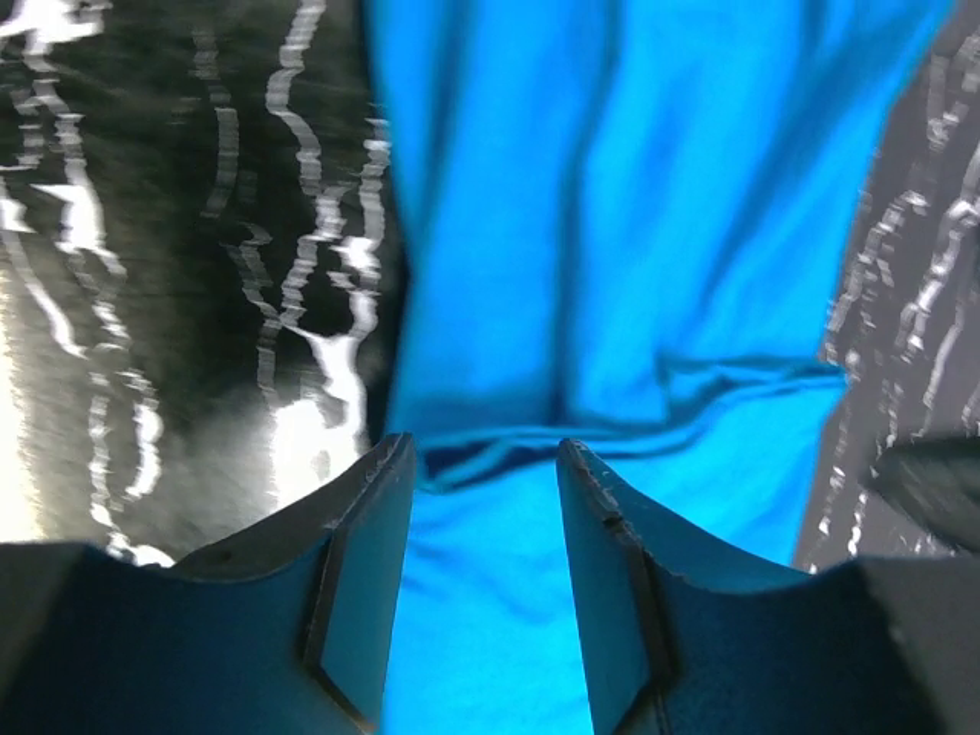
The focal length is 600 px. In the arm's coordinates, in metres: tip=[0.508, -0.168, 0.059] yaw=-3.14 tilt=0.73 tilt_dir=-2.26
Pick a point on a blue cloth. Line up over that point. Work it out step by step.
Blue cloth: pixel (631, 175)
Spot straight below the gripper: (421, 399)
Error right in the image ≈ 0.070 m
Error up in the image ≈ 0.065 m
Image right, in the arm's axes = (cos(yaw), sin(yaw)) = (cos(-3.14), sin(-3.14)) = (-1.000, -0.002)
Image up, in the arm's axes = (-sin(yaw), cos(yaw)) = (0.002, -1.000)
Move = error right × image right + error up × image up = 0.070 × (-1.000, -0.002) + 0.065 × (0.002, -1.000) = (-0.070, -0.065) m
Goal = tip + move = (0.508, -0.168) + (-0.070, -0.065) = (0.438, -0.233) m
Distance to move = √((-0.070)² + (-0.065)²) = 0.096 m
Lined up to begin with (within 0.02 m)? 0.096 ≥ 0.02, so no
